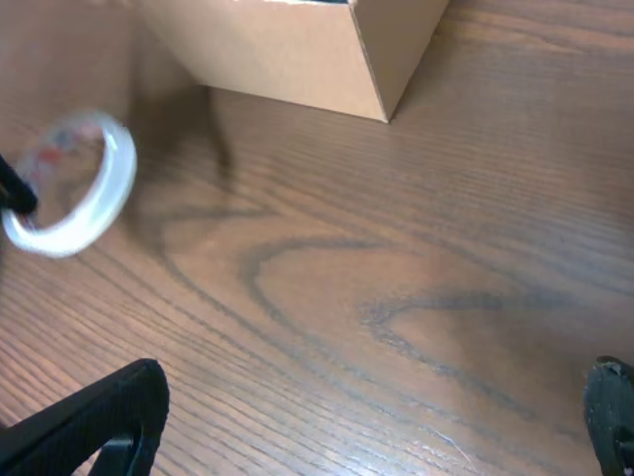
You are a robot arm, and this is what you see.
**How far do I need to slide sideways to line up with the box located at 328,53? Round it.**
Left by 3 cm.

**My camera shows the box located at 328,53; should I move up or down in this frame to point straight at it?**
Up.

